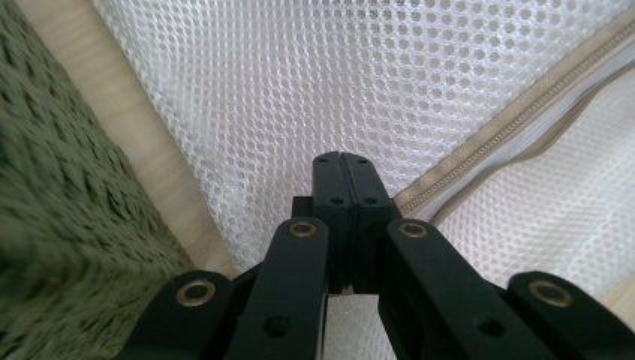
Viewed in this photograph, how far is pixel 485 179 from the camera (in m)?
0.153

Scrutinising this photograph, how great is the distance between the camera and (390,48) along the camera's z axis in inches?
6.17

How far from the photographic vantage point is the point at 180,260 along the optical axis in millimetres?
122

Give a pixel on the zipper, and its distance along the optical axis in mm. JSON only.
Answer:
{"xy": [508, 128], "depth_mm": 154}

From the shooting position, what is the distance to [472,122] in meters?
0.153

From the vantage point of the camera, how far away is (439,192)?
0.147m

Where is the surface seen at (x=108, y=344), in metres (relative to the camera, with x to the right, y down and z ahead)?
(-0.068, 0.054, 0.106)

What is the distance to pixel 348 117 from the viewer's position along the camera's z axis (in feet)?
0.481

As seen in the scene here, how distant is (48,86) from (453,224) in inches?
6.69

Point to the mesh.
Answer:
[337,83]

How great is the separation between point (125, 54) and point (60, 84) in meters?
0.038

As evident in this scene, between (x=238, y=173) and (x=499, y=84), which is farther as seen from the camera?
(x=499, y=84)

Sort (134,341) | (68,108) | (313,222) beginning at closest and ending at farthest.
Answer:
(134,341) < (313,222) < (68,108)

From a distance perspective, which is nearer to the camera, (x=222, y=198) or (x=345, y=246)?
(x=345, y=246)

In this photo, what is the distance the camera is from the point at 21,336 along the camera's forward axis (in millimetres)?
62

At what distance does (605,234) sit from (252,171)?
0.549 feet

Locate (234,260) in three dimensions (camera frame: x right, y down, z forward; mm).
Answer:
(-32, 32, 129)

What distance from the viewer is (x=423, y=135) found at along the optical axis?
0.151 m

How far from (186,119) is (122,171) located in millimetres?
38
